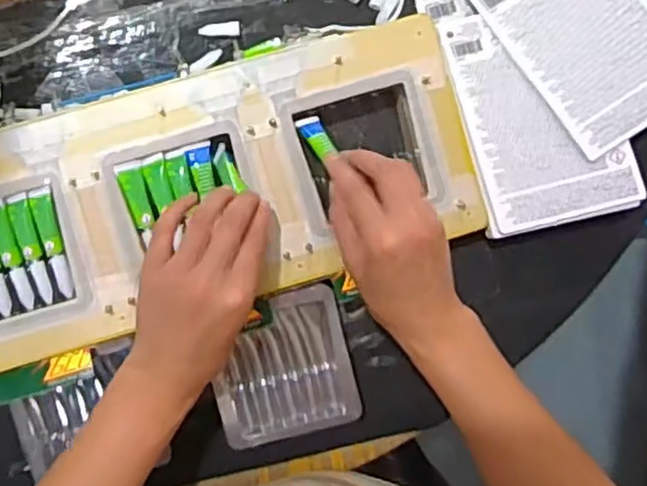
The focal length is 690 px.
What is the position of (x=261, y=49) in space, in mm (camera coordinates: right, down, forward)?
(-48, -148, 513)

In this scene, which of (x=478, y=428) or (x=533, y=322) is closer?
(x=478, y=428)

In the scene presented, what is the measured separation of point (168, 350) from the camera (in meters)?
0.436

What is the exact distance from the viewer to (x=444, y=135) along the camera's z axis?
0.523 metres

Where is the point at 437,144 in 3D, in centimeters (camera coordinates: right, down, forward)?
(8.4, -7.5, 52.2)

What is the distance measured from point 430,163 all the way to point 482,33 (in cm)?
11.4

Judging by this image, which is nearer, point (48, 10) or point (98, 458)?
point (98, 458)

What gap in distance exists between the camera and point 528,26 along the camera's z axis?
1.777ft

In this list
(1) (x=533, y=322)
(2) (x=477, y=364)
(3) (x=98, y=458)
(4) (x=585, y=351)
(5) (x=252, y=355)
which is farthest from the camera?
(4) (x=585, y=351)

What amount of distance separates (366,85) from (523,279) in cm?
20.7

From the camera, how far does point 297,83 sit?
19.71 inches

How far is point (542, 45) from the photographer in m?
0.541

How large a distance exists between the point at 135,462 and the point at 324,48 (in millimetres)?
314

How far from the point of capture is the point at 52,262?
49.1cm

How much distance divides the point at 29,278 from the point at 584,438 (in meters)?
1.290

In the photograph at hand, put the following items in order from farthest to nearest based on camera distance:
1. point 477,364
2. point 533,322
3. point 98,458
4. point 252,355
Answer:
point 533,322 → point 252,355 → point 477,364 → point 98,458

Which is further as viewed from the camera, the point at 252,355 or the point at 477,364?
the point at 252,355

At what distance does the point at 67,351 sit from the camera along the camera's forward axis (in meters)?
0.495

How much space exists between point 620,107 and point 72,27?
0.425 meters

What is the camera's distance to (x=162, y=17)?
0.519m

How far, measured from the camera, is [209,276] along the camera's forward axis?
42.3 centimetres

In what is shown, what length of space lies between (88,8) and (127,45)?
4.2 cm

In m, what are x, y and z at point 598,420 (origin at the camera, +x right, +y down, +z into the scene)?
(0.540, 0.347, 1.478)
